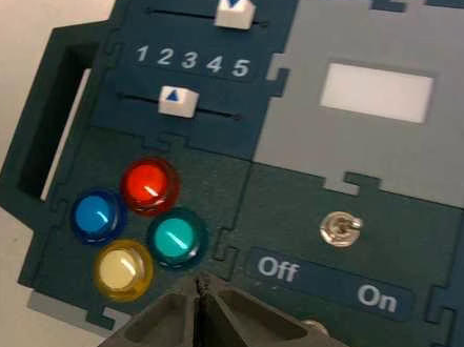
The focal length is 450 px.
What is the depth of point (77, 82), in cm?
29.2
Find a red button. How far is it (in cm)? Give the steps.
Pixel: (149, 184)
Edges: (121, 187), (179, 187)
Apparent size = 179 − 121 = 58 px
Real size ≈ 3.1 cm
Depth = focal length × real size ÷ apparent size = 450 × 3.1 ÷ 58 = 24.1 cm
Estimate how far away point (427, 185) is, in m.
0.208
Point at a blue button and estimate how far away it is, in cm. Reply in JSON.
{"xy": [98, 217], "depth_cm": 24.1}
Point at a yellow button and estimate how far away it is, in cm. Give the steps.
Pixel: (123, 270)
Edges: (124, 239), (124, 301)
Apparent size = 301 − 239 = 62 px
Real size ≈ 3.3 cm
Depth = focal length × real size ÷ apparent size = 450 × 3.3 ÷ 62 = 24.0 cm
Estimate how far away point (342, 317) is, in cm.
20.7
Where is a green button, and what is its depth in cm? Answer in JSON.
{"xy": [177, 237], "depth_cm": 22.7}
